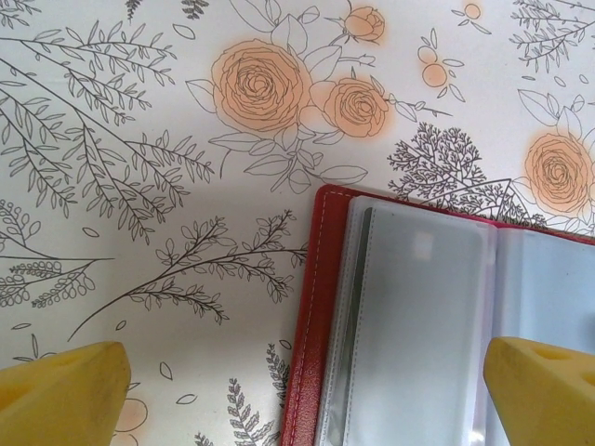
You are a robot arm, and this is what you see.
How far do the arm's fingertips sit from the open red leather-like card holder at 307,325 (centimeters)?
4 centimeters
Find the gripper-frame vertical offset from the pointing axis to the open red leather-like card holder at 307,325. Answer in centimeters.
down by 2 centimeters
